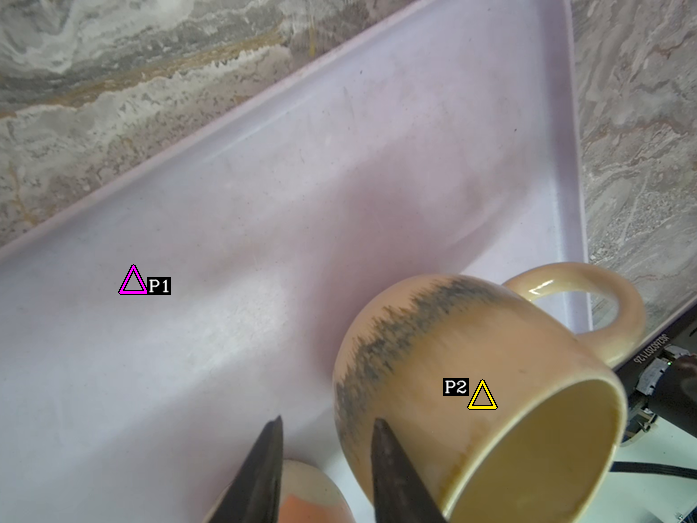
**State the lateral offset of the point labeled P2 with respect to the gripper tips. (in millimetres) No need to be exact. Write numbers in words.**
Right by forty-four millimetres.

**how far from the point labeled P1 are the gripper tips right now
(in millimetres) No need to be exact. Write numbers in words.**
Ninety-one millimetres.

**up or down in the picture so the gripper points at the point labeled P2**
Up.

